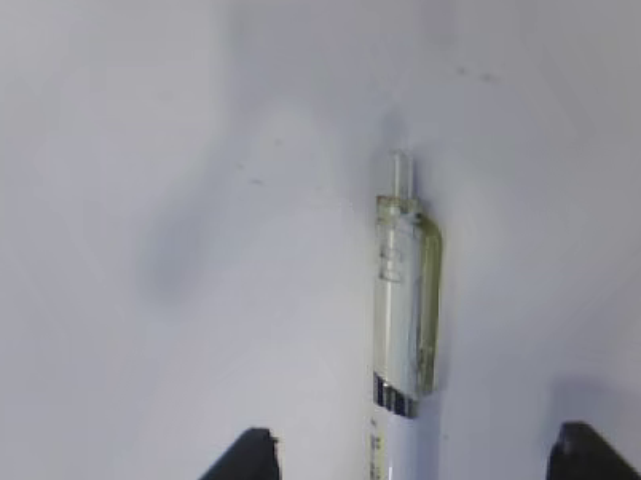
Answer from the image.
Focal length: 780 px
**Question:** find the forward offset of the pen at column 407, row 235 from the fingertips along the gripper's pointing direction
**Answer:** 7.0 cm.

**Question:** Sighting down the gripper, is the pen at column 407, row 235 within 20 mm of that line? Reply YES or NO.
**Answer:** YES.

